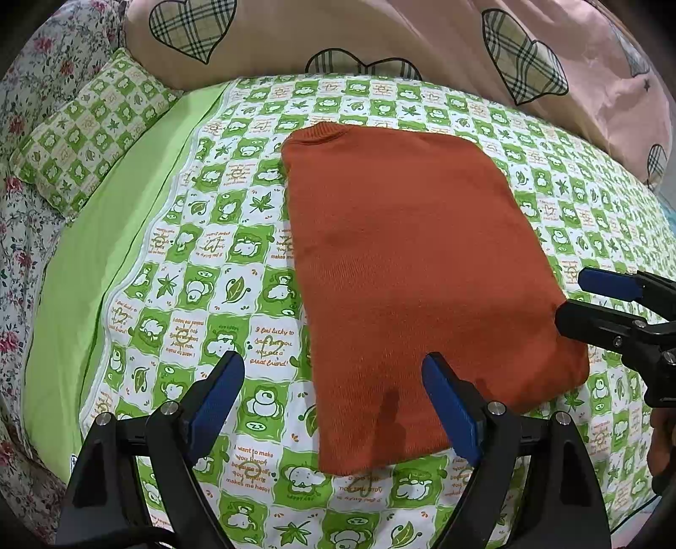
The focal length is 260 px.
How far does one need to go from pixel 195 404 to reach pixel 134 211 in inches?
12.30

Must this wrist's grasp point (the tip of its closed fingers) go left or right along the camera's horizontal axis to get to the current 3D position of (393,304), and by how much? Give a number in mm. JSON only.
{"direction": "right", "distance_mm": 38}

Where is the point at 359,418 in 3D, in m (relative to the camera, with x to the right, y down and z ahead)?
(0.015, 0.076, 0.133)

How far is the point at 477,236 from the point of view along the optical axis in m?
0.18

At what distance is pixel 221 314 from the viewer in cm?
19.7

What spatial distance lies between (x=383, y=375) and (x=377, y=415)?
0.02 meters

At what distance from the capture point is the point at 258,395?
0.17 meters

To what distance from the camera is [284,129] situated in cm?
28.6

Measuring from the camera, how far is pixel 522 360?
0.14 m

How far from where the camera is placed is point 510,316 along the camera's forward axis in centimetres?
14.7

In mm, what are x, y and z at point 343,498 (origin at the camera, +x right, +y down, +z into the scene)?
(7, 142, 130)

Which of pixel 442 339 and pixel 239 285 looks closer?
pixel 442 339

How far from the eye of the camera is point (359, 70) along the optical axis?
0.32 m

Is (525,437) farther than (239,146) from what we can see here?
No

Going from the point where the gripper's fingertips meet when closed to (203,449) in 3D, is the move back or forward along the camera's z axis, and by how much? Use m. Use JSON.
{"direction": "back", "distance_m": 0.068}

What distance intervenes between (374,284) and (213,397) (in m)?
0.12

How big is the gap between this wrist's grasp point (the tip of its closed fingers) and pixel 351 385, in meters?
0.03

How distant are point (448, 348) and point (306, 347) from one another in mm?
98

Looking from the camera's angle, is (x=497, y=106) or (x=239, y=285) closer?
(x=239, y=285)

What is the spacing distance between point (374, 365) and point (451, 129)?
0.32 meters

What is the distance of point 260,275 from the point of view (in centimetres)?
21.3

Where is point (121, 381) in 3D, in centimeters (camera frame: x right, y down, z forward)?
(-18.8, 8.6, 16.4)

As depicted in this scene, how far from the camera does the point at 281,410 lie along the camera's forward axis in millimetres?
162

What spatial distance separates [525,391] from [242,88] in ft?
1.74

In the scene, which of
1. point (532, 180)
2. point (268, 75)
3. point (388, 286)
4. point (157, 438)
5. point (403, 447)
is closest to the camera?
point (157, 438)

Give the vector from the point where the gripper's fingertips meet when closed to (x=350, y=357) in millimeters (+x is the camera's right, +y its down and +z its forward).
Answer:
(11, 8, 18)

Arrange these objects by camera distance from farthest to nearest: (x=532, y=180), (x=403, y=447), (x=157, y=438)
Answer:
1. (x=532, y=180)
2. (x=403, y=447)
3. (x=157, y=438)
